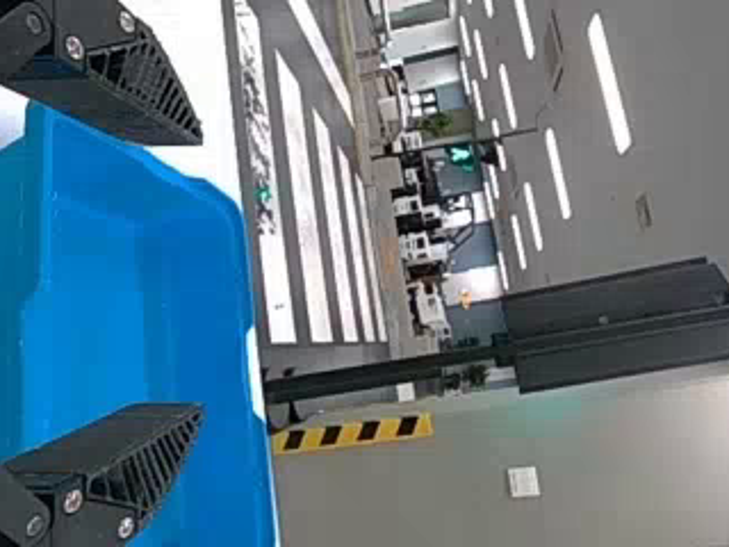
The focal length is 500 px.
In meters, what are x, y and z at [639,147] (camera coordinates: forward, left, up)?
(3.964, -2.252, 1.038)

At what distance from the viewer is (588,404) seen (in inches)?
85.65

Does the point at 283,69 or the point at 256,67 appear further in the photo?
the point at 283,69

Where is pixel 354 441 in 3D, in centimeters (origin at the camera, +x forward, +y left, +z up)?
(238.4, 4.7, -80.6)

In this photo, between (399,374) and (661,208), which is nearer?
(399,374)

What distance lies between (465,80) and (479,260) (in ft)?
9.583

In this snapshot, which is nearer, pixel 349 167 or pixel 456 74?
pixel 349 167

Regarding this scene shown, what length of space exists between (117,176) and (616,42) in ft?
15.382

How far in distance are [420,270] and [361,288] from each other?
10.501 ft

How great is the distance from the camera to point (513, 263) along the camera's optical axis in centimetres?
787.7

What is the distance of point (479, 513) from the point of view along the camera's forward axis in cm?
221.4

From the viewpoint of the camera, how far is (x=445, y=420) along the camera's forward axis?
7.557 feet

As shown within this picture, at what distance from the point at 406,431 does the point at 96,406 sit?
6.948 ft

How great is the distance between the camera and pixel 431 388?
8.269 meters

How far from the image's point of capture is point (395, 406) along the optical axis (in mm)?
2639

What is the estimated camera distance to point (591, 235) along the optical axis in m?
5.538

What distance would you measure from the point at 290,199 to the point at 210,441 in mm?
3110

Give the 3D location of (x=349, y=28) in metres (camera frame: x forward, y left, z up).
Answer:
(6.915, 0.203, 3.443)

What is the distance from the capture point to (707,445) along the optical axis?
205.4cm

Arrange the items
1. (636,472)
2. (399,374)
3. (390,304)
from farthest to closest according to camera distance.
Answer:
(390,304), (636,472), (399,374)

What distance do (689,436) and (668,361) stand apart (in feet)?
2.444

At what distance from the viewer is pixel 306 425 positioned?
8.450 ft

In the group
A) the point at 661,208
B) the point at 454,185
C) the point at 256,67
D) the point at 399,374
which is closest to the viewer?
the point at 399,374
